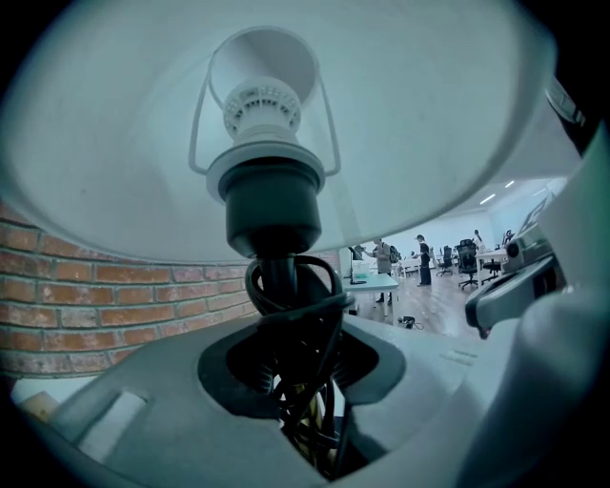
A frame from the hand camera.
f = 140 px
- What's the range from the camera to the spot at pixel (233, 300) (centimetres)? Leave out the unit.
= 56.4
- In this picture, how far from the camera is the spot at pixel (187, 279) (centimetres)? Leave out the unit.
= 40.9
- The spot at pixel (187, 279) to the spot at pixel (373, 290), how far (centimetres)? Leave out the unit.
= 145.9
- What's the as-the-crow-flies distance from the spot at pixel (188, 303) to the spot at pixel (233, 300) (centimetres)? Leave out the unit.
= 19.8
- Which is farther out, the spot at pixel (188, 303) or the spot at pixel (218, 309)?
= spot at pixel (218, 309)
